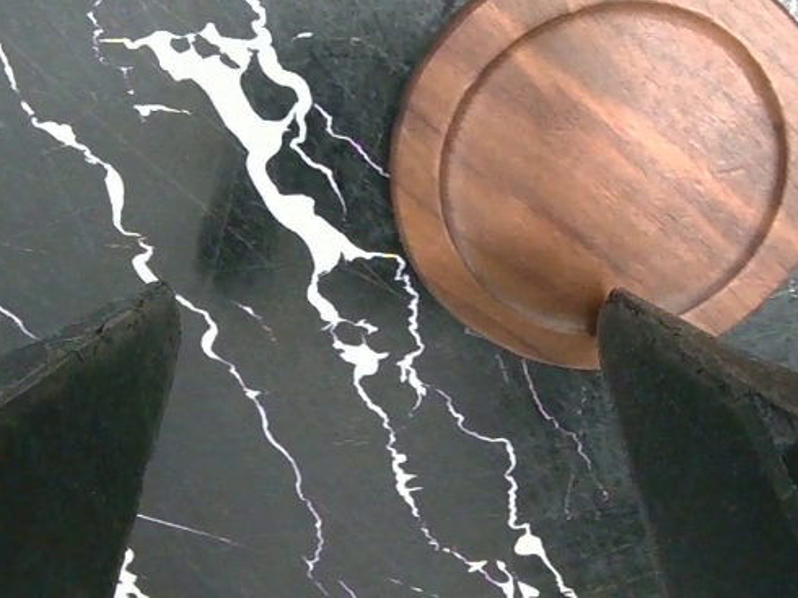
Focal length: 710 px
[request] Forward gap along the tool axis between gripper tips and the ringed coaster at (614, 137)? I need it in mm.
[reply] 20 mm.
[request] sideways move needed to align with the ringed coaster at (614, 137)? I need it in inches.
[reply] 1.8 in right.
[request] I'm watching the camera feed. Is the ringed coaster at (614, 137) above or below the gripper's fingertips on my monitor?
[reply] Above.
